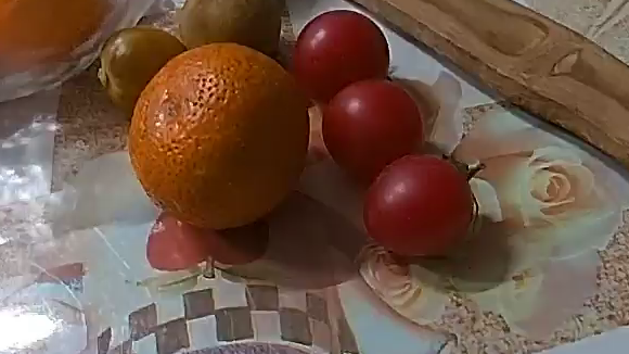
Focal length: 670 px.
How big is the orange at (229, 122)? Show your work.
Physical span ≈ 3.6 cm
Edge pixels: (169, 213), (271, 60)
Span in pixels = √((271 − 169)² + (213 − 60)²) = 184 px
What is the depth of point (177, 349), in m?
0.122
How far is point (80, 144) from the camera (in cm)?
15.3
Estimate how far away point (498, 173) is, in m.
0.148
